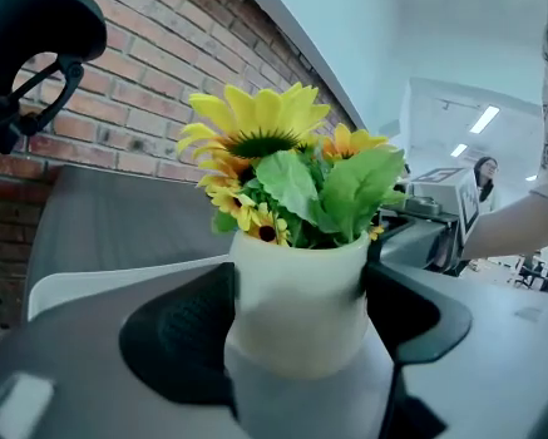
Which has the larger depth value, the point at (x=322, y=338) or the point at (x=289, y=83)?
the point at (x=289, y=83)
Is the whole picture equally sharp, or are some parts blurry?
It isn't equally sharp; some parts, such as the objects at the bottom edge, look blurry.
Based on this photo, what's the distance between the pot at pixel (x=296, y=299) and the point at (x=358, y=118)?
56.8in
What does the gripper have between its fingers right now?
A white pot of yellow flowers
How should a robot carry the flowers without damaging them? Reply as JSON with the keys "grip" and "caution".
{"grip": "hold the sides of the pot, not the petals or leaves", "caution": "keep it upright and move slowly"}
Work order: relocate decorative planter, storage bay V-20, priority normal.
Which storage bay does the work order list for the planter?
The work order lists storage bay V-20.
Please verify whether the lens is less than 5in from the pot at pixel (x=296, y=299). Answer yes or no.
yes
